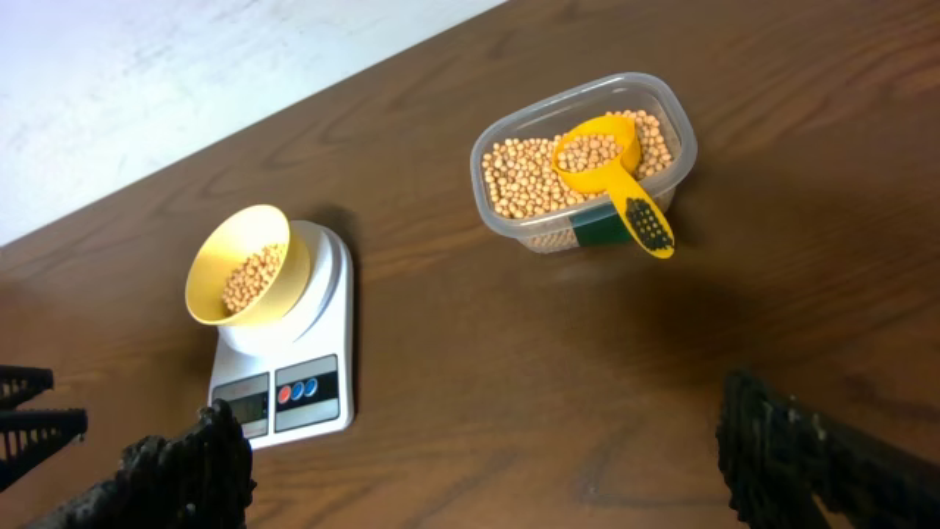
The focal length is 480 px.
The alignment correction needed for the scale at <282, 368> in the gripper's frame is 16.6 cm left and 19.3 cm down.
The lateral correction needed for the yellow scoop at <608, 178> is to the right.
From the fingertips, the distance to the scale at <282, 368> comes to 37.6 cm.
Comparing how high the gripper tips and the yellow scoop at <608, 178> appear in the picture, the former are lower.
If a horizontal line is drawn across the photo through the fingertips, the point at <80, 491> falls below it.
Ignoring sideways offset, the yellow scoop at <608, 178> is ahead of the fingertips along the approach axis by 24.5 cm.
